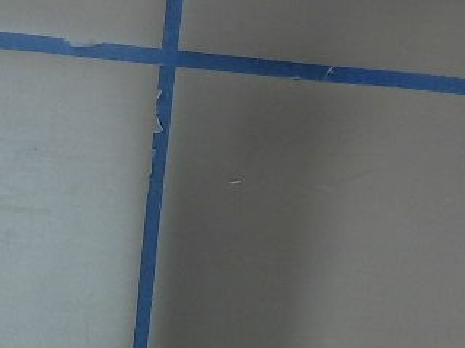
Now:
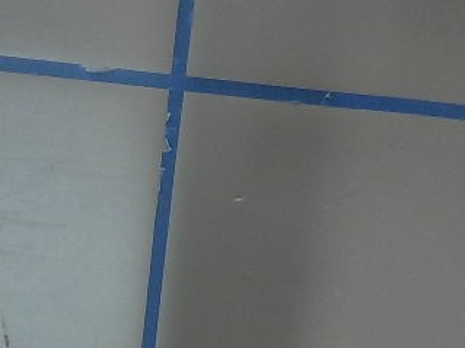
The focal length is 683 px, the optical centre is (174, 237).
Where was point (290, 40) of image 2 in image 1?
[290, 10]
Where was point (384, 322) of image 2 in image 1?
[388, 310]
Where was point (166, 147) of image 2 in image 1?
[158, 127]
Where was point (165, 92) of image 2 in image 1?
[155, 68]
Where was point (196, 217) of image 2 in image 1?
[189, 201]
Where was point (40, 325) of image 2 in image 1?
[26, 316]
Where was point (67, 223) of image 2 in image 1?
[53, 209]
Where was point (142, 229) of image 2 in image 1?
[132, 214]
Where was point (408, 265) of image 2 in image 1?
[415, 251]
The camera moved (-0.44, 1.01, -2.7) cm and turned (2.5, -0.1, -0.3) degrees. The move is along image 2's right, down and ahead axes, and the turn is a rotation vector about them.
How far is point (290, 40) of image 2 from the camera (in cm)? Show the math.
In image 1: (290, 10)
Lens distortion: small
Without the rotation = (290, 10) rotated by (-2.5, 0.1, 0.3) degrees = (291, 43)
Disparity in y = 43 − 40 = 3 px, too small to triangulate
Depth by eye ≈ 44.4 cm
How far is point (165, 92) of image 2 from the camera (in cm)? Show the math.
In image 1: (155, 68)
Lens distortion: small
Without the rotation = (155, 68) rotated by (-2.5, 0.1, 0.3) degrees = (157, 99)
Disparity in x = 157 − 165 = -8 px, too small to triangulate
Depth by eye ≈ 45.0 cm
